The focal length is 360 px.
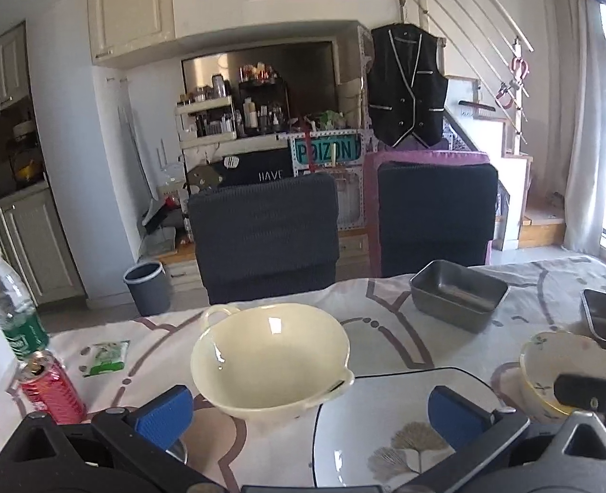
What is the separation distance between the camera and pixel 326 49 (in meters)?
2.134

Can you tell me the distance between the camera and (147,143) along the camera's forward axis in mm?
2246

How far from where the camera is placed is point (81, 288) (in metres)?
2.066

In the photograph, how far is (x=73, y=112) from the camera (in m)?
1.613

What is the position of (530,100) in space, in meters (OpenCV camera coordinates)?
(1.821, -1.285, 2.325)

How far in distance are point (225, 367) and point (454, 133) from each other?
2.025m

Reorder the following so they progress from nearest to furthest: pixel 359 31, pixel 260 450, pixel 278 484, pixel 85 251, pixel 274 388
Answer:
1. pixel 278 484
2. pixel 260 450
3. pixel 274 388
4. pixel 359 31
5. pixel 85 251

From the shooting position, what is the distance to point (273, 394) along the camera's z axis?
382mm

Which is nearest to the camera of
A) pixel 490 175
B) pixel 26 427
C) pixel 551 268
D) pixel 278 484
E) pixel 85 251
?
pixel 26 427

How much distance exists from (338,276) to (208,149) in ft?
3.458

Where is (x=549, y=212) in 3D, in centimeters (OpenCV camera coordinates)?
(199.2, -36.6, 240.8)

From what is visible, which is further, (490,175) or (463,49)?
(463,49)

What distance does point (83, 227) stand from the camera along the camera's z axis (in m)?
1.891

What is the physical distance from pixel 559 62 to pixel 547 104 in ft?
1.384

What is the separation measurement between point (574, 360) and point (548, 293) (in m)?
0.194

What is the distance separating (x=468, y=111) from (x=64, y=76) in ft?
7.661

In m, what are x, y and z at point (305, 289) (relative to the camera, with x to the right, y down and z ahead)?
(0.007, 0.123, 1.022)

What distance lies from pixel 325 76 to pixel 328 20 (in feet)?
1.922

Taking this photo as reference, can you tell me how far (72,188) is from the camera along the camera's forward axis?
1786mm

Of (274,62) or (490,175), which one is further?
(274,62)

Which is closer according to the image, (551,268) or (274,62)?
(551,268)

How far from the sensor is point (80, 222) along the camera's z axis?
187.2 centimetres

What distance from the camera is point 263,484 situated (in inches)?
10.87
